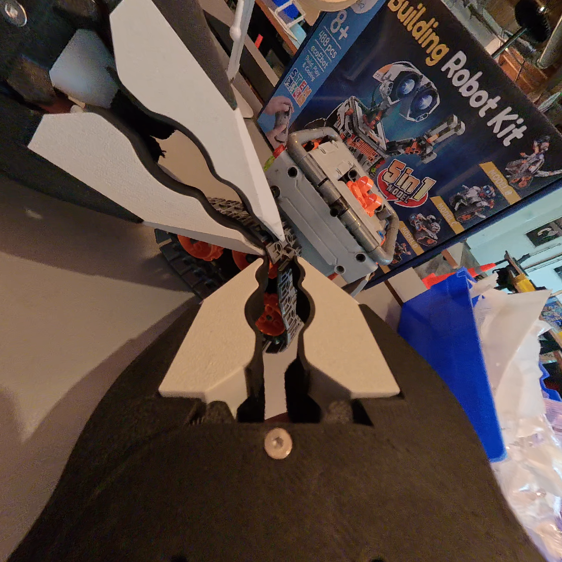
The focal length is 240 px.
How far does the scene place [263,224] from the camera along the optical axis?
0.398 ft

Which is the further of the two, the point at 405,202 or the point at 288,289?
the point at 405,202

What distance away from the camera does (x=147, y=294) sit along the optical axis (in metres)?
0.160

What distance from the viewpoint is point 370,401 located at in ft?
0.202

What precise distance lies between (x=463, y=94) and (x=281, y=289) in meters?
0.271

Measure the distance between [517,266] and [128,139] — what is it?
545.8 centimetres

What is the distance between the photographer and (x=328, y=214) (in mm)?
138

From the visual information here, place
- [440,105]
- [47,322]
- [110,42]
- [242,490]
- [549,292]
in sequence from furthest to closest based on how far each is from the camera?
[440,105]
[549,292]
[47,322]
[110,42]
[242,490]

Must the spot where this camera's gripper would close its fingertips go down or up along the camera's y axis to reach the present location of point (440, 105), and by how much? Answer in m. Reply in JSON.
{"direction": "up", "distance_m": 0.164}

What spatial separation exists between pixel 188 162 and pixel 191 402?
252mm

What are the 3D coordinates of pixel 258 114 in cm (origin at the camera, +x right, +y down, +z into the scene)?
(-3.7, -26.6, 37.6)

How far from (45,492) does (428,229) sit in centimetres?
34.6

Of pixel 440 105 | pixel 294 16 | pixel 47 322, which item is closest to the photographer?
pixel 47 322

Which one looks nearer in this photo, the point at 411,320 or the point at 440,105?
the point at 440,105

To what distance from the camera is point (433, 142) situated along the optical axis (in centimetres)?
24.9

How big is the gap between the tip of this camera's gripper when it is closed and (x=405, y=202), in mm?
203

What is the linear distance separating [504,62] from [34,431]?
7.778m

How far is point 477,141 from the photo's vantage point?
0.751 ft

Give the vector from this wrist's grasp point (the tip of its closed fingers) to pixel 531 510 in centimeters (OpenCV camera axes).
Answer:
(18.4, 18.4, 2.2)

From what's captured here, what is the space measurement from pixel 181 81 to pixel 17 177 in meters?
0.068

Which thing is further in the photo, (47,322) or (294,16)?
(294,16)

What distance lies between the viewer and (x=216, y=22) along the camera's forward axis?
495 mm

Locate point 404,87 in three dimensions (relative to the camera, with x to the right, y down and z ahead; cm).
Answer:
(13.4, -20.9, 25.5)

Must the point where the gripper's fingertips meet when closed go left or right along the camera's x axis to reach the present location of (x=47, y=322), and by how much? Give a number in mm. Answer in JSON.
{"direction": "left", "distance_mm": 122}

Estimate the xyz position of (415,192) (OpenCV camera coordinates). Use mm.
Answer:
(152, -100, 266)

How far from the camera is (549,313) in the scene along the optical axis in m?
3.186

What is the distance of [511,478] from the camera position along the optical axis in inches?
6.42
